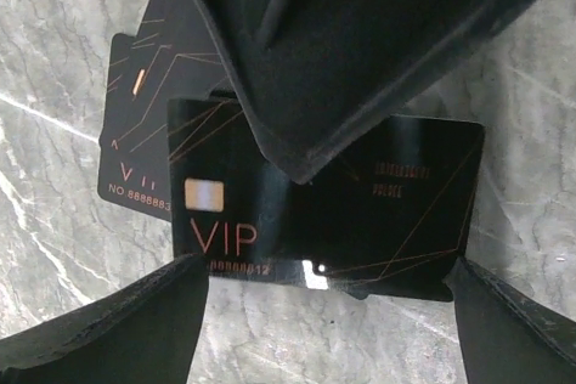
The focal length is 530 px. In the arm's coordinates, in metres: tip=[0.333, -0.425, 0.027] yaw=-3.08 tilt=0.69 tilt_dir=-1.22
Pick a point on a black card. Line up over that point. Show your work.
Black card: pixel (360, 233)
Where the gripper would land: (328, 268)
Error right in the image ≈ 0.009 m
Error up in the image ≈ 0.010 m
Image right, in the arm's axes = (cos(yaw), sin(yaw)) = (cos(-3.08), sin(-3.08)) = (-0.998, -0.062)
Image up, in the arm's axes = (-sin(yaw), cos(yaw)) = (0.062, -0.998)
Move = error right × image right + error up × image up = 0.009 × (-0.998, -0.062) + 0.010 × (0.062, -0.998) = (-0.008, -0.011) m
Goal = tip + move = (0.333, -0.425) + (-0.008, -0.011) = (0.325, -0.436) m
Length of the move = √((-0.008)² + (-0.011)²) = 0.014 m
Lined up to begin with (within 0.02 m)? 0.014 < 0.02, so yes
